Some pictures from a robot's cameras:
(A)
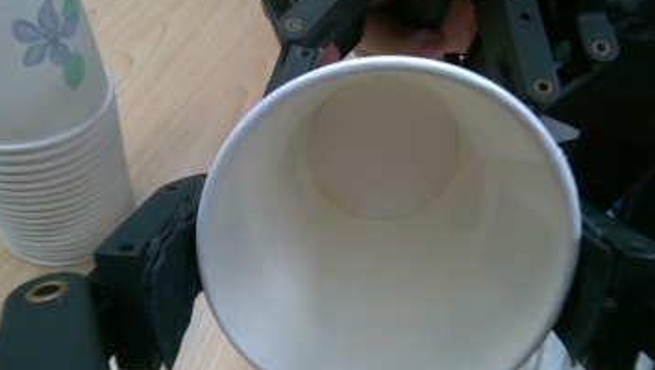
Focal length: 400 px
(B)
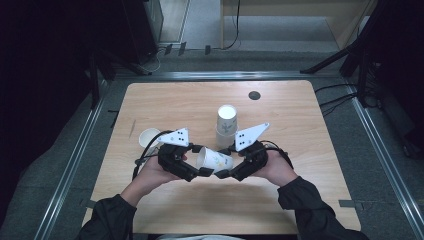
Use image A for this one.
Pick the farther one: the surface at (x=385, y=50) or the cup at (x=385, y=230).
surface at (x=385, y=50)
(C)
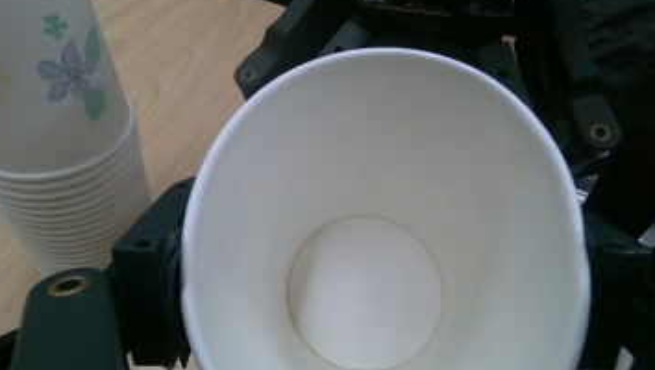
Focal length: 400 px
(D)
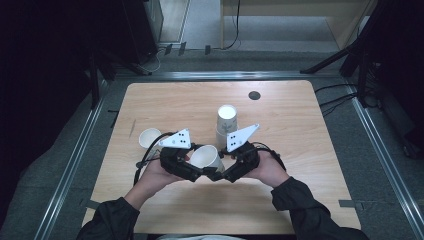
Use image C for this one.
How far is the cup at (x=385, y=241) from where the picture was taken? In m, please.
0.12
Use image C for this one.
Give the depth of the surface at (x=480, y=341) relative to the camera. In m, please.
0.08
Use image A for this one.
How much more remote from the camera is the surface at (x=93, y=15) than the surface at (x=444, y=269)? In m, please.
0.27
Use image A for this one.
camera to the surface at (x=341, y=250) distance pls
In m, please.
0.12
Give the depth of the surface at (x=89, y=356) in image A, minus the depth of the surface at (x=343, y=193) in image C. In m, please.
-0.06
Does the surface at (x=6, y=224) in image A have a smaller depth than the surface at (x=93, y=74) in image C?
No.
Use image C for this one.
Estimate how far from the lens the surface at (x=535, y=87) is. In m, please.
0.14
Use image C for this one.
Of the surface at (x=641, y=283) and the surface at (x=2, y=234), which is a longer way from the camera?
surface at (x=2, y=234)
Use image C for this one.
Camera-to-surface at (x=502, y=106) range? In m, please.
0.08
